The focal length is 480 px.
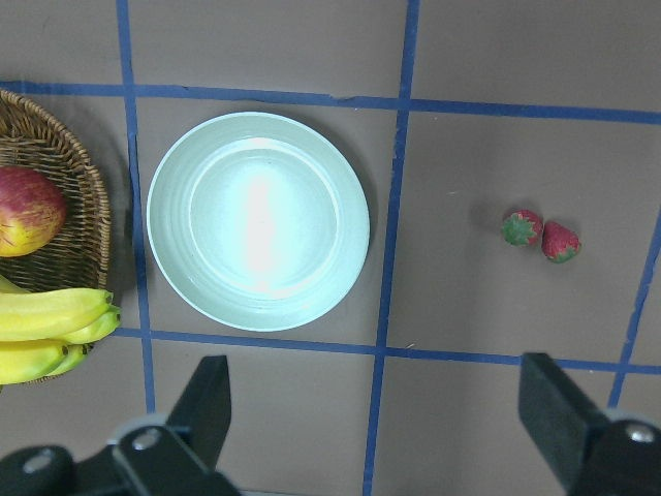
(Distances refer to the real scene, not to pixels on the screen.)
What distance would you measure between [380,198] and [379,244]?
43mm

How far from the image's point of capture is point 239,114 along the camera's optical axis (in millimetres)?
395

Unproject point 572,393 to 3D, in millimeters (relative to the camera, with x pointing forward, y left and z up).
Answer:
(117, -57, -36)

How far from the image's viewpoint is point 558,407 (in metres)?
0.117

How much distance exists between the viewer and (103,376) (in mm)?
506

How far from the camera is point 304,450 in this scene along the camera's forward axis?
1.709 feet

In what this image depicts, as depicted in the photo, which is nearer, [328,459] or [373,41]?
[373,41]

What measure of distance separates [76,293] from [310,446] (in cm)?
28.6

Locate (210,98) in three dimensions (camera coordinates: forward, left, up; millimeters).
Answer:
(417, 111, 127)

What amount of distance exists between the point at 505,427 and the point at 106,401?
1.383 feet

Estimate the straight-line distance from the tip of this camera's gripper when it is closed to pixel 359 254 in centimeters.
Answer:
27.1

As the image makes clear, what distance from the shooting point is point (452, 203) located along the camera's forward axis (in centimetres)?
43.4

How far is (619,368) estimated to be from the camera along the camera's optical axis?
47.5 cm

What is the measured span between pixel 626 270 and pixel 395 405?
0.844ft

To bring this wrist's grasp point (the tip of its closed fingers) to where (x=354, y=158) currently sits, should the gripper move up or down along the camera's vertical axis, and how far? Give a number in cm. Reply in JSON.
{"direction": "up", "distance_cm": 11.6}

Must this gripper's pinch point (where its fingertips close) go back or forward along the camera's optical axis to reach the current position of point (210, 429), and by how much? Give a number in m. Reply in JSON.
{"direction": "back", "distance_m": 0.036}

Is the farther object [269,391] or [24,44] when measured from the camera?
[269,391]

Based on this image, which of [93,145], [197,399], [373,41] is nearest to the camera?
[197,399]

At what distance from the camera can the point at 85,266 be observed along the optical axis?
1.481 ft

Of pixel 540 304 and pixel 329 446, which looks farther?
pixel 329 446

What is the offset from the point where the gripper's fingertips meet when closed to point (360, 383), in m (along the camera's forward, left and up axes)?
(0.334, -0.011, -0.102)

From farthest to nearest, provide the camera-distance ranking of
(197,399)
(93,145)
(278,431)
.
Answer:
1. (278,431)
2. (93,145)
3. (197,399)

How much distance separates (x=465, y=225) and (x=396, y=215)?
64 mm

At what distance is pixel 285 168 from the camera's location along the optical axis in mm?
423

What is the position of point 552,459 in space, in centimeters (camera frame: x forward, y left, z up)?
(12.1, -5.4, -5.4)

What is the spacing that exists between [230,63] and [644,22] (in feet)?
1.106

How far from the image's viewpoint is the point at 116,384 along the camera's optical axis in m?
0.508
